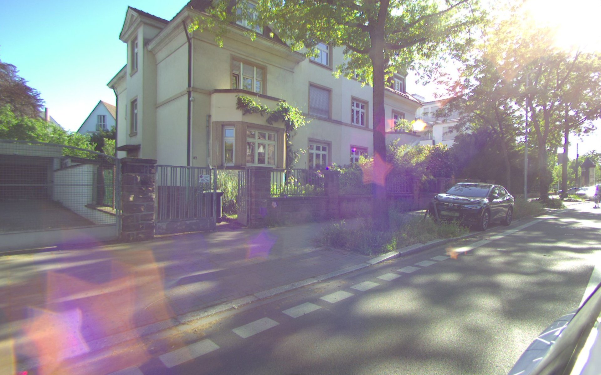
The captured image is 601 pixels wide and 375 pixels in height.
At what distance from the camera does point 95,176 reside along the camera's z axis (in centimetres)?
1059

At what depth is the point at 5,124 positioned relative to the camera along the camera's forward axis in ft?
79.6

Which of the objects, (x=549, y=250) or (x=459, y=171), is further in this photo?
(x=459, y=171)

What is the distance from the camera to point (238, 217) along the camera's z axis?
1030cm

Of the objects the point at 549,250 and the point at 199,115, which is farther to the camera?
the point at 199,115

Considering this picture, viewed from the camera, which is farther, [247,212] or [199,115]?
[199,115]

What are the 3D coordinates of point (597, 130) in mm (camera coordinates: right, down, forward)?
(30513, -5221, 31534)

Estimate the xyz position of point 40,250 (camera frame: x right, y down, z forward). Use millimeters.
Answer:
(-4885, 1222, 5929)

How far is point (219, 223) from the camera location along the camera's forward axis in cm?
1012

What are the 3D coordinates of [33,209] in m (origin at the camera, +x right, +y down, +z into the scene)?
(-10.59, 1.01, 12.52)

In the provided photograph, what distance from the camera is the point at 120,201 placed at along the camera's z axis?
688 centimetres

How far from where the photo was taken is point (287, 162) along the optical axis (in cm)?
1670

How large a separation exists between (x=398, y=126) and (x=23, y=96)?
41.6 m

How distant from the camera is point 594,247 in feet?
25.2

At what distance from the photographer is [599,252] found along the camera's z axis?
7.04m

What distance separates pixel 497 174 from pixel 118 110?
30.2 m

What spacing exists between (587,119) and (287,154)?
3350 cm

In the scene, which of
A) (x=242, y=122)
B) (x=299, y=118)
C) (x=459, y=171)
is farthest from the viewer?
(x=459, y=171)

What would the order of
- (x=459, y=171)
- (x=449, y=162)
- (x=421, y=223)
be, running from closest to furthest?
(x=421, y=223), (x=449, y=162), (x=459, y=171)

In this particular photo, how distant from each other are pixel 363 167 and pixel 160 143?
33.6 feet

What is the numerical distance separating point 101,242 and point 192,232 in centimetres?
205

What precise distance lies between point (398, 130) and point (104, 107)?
2011 inches

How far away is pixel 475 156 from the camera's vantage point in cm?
2588
